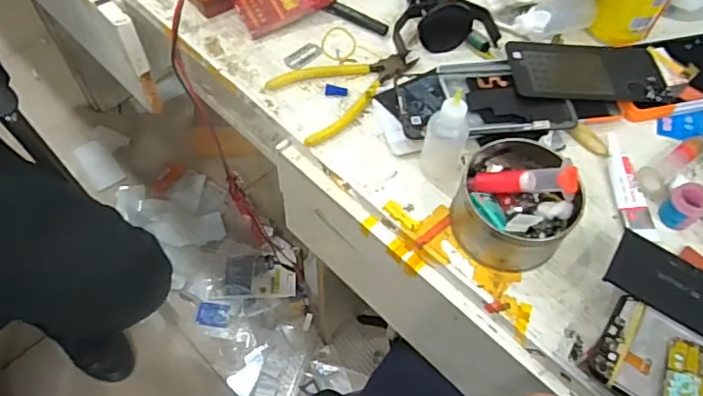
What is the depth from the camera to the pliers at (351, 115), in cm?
56.2
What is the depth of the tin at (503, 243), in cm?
46.0
